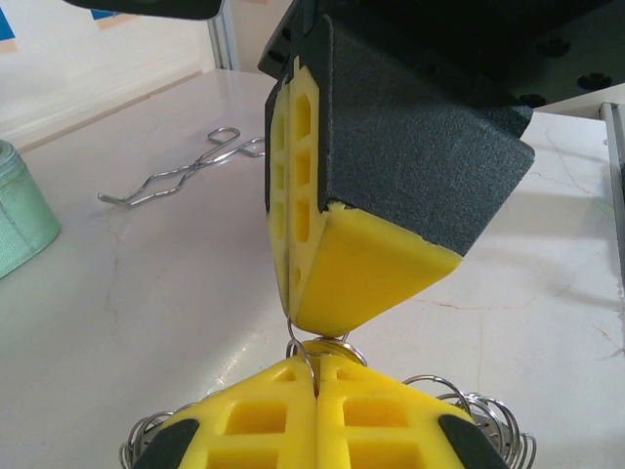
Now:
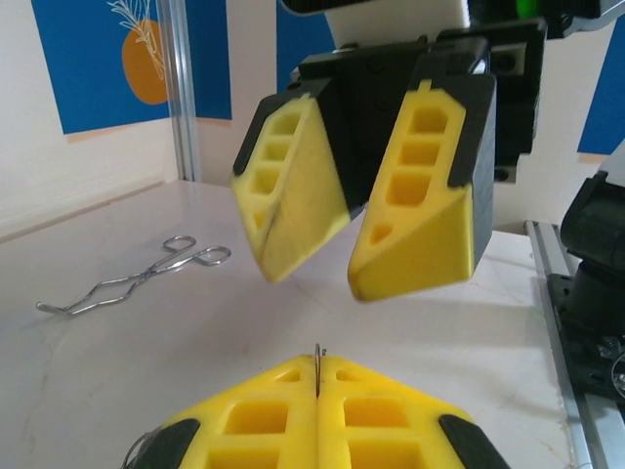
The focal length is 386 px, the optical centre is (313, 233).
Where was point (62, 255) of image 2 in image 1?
[112, 149]
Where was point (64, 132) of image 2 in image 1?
[94, 17]
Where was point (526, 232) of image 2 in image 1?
[602, 116]
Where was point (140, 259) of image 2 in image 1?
[186, 152]
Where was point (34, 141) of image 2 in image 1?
[66, 28]
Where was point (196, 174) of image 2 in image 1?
[234, 62]
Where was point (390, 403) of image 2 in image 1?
on the gripper
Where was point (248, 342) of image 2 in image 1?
hidden
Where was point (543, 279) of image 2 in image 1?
[616, 168]
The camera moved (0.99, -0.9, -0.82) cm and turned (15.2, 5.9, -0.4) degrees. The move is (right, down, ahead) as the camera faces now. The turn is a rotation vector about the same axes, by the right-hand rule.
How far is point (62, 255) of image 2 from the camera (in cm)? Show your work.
Same point in image 1: (112, 149)
Lens distortion: small
Corrected for the turn = (112, 149) rotated by (-15.2, -5.9, 0.4) degrees = (64, 249)
Disparity in y = 249 - 255 = -6 px, too small to triangulate
Depth ≈ 51.4 cm
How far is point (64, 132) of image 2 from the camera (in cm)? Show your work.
Same point in image 1: (94, 17)
Lens distortion: small
Corrected for the turn = (94, 17) rotated by (-15.2, -5.9, 0.4) degrees = (66, 126)
Disparity in y = 126 - 132 = -6 px, too small to triangulate
Depth ≈ 64.1 cm
